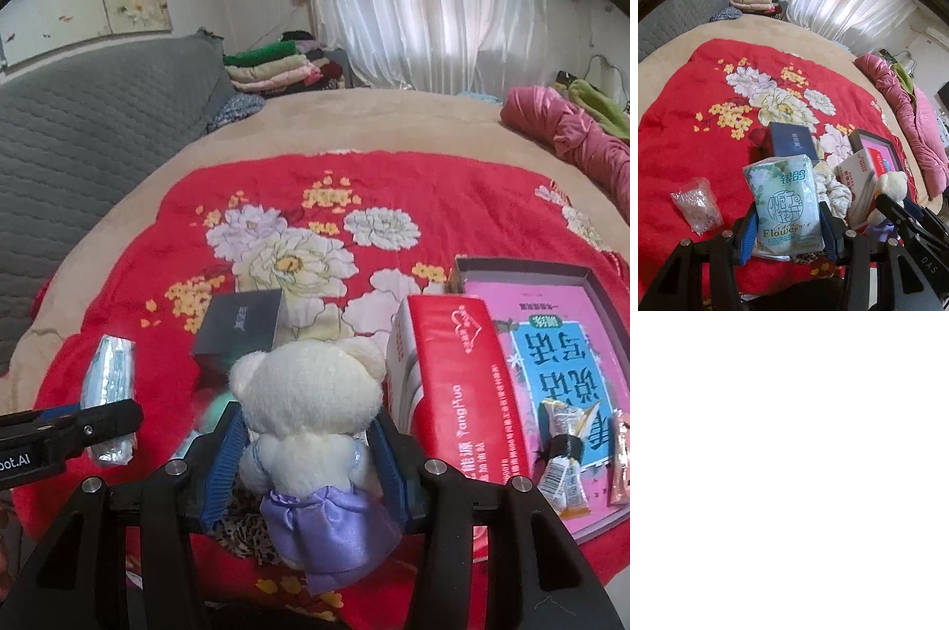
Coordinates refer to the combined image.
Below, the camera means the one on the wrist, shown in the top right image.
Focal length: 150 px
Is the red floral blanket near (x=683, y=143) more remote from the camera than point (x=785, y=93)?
No
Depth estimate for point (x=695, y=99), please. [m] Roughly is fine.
About 0.25 m
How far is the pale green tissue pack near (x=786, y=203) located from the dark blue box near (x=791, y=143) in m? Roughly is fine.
About 0.14 m
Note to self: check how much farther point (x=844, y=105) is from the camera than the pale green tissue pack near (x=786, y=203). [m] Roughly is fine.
About 0.39 m
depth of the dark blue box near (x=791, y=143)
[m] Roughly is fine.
About 0.22 m
